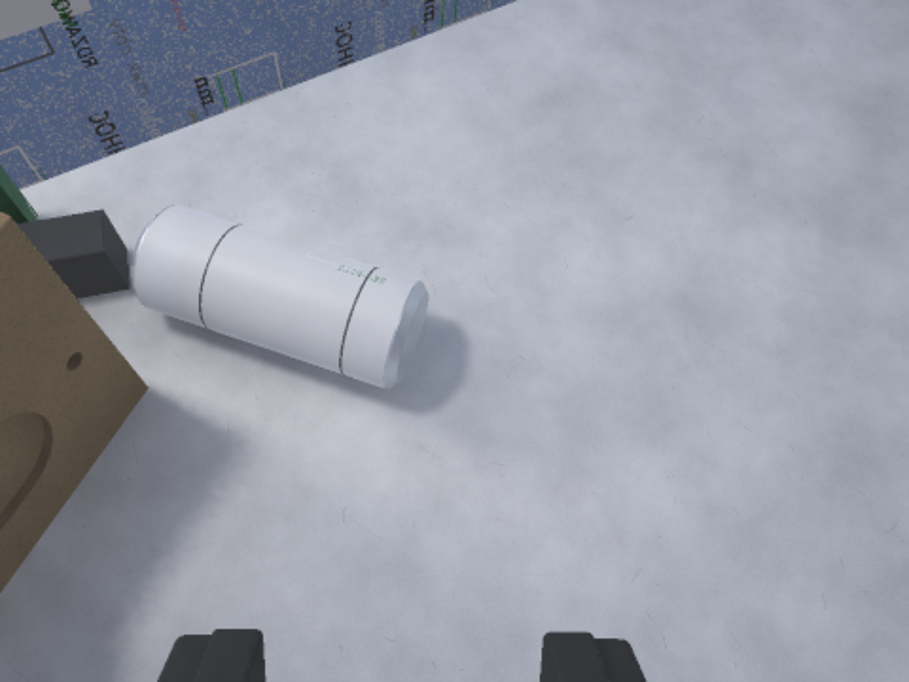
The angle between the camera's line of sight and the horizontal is 63°.
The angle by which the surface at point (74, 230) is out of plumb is 90°.
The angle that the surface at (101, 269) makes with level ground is 90°.
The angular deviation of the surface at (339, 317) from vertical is 61°.
